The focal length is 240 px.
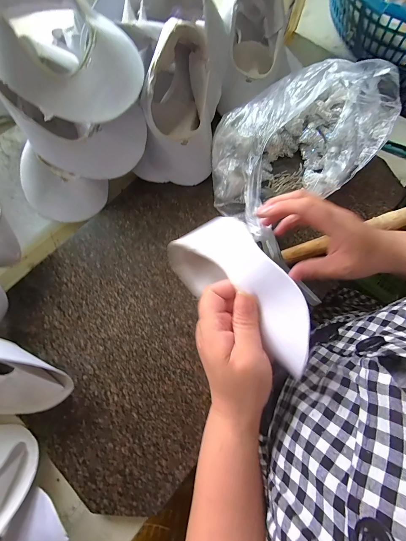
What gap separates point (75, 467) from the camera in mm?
290

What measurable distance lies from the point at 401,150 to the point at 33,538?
746 millimetres

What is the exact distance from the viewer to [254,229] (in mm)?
310

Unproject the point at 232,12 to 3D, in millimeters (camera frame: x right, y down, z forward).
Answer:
(42, -369, 349)

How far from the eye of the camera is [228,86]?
1.296 feet

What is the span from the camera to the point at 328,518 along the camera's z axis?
15.7cm

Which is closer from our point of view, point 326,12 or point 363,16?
point 363,16

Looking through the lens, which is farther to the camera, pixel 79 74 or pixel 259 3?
pixel 259 3

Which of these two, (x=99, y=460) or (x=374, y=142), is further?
(x=374, y=142)

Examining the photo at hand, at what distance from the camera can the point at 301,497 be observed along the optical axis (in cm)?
17.7

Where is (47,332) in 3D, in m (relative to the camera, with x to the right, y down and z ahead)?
(-0.213, 0.085, 0.334)

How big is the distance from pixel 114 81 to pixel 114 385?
1.242 feet

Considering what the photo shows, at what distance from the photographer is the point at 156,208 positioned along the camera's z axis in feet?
1.265

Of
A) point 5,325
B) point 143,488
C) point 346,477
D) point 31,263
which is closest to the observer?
point 346,477

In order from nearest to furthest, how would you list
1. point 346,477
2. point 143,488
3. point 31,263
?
1. point 346,477
2. point 143,488
3. point 31,263

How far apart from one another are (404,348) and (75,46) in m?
0.644

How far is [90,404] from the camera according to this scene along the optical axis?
31.1cm

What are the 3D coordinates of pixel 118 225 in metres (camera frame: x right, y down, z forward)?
(-0.130, -0.069, 0.378)

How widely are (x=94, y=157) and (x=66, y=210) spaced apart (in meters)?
0.092

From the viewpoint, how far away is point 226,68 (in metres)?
0.380

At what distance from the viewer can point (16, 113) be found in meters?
0.299

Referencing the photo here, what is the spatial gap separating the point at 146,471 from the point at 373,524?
0.802ft
